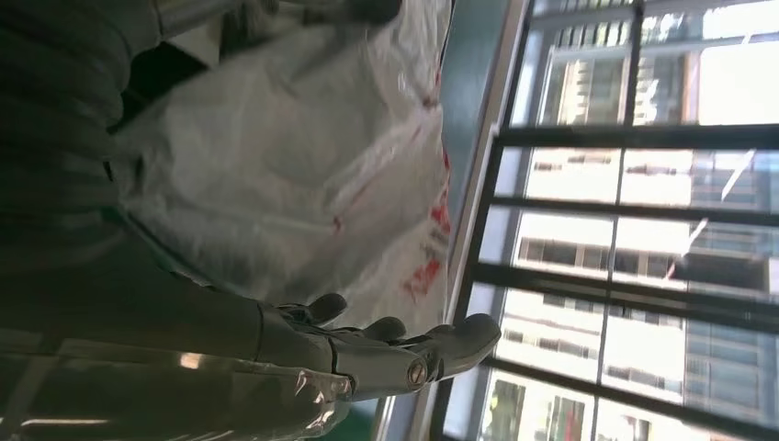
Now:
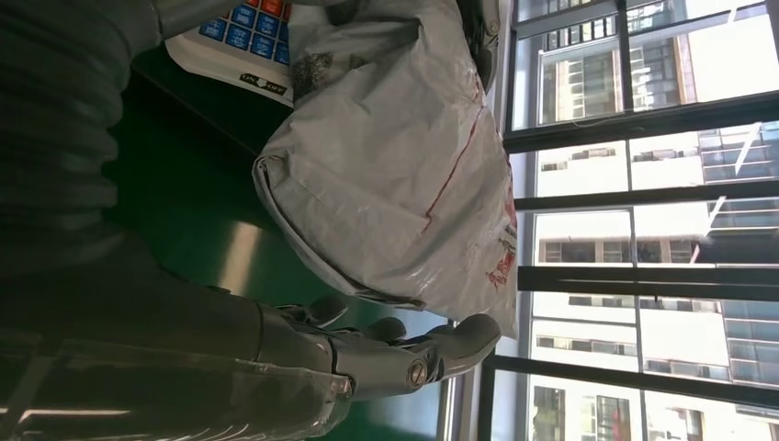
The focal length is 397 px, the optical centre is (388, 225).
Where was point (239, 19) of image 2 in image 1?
out of view
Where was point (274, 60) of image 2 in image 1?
out of view
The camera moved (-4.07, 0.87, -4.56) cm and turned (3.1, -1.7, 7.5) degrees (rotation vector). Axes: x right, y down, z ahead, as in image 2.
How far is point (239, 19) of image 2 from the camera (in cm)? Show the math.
Match in image 1: out of view, so can't triangulate
Depth by eye ~ 22.9 cm
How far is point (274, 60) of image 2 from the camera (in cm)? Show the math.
Match in image 1: out of view, so can't triangulate
Depth by eye ~ 23.7 cm
